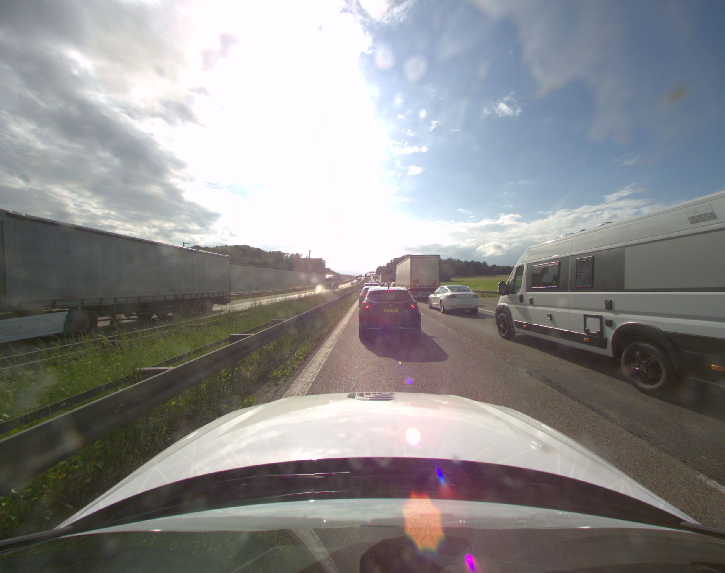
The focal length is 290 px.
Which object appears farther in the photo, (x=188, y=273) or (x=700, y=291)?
(x=188, y=273)

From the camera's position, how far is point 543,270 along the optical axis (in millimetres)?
6396

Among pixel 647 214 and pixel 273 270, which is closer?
pixel 647 214

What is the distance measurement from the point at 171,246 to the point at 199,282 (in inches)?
118

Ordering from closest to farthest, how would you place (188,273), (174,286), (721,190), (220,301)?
(721,190), (174,286), (188,273), (220,301)

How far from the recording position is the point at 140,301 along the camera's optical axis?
44.2 ft

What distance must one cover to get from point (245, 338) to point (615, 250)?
5.94 metres

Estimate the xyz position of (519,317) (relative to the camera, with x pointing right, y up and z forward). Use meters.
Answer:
(3.86, -0.75, 7.00)

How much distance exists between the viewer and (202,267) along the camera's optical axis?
18.5 metres

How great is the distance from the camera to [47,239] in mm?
9802

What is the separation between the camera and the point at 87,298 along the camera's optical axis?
431 inches

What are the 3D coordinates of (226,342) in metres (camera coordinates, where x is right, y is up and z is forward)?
(-2.28, -0.93, 4.85)

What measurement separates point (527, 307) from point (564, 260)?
1588 millimetres

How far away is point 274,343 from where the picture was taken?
20.8 ft

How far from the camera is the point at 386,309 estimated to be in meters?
7.55

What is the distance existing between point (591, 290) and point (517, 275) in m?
2.47

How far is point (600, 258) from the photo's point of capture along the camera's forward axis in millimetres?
4610

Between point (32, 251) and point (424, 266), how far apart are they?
882 inches

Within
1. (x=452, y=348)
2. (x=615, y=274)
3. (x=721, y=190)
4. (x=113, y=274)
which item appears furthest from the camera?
(x=113, y=274)

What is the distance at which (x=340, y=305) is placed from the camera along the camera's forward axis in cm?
1586

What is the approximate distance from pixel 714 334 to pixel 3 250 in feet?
50.4

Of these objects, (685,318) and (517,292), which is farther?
(517,292)

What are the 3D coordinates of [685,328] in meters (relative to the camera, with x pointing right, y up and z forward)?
(3.79, -0.49, 3.30)
